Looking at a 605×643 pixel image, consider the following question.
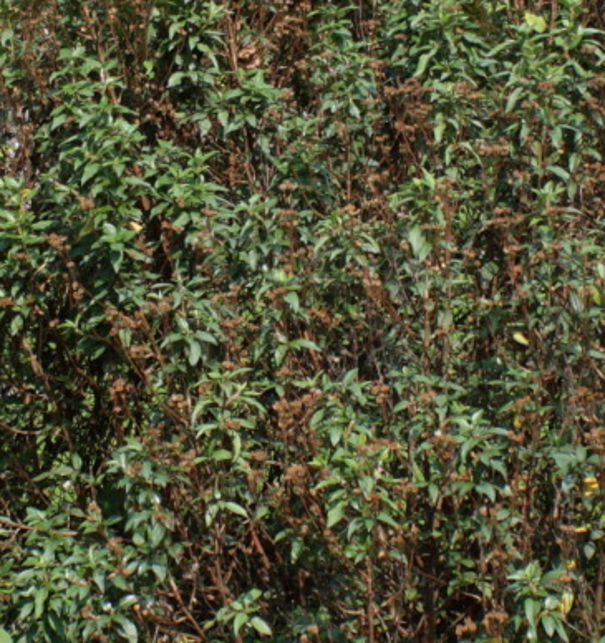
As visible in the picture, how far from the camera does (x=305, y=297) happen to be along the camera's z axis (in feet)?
13.6

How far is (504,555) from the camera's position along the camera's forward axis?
391 centimetres

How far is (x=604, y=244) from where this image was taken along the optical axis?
416 cm

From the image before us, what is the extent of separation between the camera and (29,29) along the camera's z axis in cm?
468

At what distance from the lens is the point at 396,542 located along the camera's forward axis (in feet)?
13.1

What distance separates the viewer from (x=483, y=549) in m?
3.97

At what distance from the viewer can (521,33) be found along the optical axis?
4218 millimetres

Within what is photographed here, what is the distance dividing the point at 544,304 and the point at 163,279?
1.10 meters

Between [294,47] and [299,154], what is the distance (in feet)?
1.83

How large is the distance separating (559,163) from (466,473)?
93cm

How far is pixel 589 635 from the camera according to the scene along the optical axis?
159 inches

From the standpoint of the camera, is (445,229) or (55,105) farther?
(55,105)

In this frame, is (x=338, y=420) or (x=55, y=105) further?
(x=55, y=105)

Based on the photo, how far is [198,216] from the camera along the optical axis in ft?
13.8

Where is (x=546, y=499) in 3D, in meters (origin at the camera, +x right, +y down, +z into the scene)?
(0.63, 0.46, 4.12)

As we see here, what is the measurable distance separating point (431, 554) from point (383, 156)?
1099 millimetres

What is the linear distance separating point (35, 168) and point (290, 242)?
1100 mm

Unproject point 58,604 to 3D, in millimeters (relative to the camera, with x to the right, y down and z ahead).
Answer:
(-617, 716, 4097)

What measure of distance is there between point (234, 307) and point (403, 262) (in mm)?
467

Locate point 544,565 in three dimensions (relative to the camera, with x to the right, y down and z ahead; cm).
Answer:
(62, 63, 412)
